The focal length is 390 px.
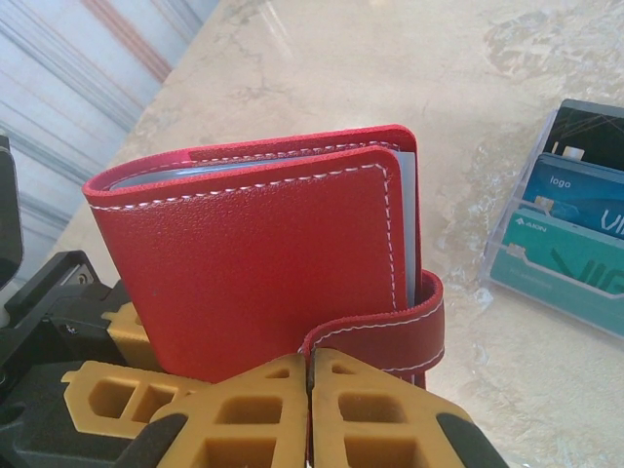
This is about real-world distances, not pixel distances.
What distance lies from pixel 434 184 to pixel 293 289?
0.284 metres

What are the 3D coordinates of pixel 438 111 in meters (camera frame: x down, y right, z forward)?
(-0.117, 0.125, 0.372)

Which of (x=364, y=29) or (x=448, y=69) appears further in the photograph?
(x=364, y=29)

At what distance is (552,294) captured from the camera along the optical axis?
25.6 cm

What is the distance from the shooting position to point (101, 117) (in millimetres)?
603

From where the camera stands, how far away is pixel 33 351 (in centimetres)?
11.7

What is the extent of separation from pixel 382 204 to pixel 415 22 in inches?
17.16

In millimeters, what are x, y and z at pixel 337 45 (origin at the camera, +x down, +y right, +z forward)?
(-229, 35, 471)

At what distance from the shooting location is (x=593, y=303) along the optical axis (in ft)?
0.788

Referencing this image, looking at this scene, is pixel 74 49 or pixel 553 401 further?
pixel 74 49

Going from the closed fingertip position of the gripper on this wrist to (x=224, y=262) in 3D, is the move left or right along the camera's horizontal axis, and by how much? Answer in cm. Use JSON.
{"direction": "left", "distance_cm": 2.0}

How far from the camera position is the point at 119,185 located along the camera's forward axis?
0.089m

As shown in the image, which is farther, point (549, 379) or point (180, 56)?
point (180, 56)

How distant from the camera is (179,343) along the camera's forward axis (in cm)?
10.1

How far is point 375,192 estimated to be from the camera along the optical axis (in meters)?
0.077

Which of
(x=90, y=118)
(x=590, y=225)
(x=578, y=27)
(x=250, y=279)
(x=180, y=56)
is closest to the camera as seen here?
(x=250, y=279)

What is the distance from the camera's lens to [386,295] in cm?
8.8

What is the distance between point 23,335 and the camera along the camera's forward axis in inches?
4.53

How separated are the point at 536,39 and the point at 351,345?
1.303 ft

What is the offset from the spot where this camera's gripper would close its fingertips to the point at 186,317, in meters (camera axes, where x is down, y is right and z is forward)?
(-0.013, -0.031, 0.002)

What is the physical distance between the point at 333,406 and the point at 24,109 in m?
0.635

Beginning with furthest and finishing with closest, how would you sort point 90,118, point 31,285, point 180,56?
1. point 180,56
2. point 90,118
3. point 31,285

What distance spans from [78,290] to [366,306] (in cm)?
10.5

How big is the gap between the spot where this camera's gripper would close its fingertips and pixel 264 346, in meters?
0.014

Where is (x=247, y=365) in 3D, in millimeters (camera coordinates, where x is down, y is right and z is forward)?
(36, -17, 103)

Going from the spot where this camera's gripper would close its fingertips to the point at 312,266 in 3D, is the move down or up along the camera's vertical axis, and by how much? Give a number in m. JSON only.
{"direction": "up", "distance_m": 0.026}

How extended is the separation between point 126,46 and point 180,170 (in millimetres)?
630
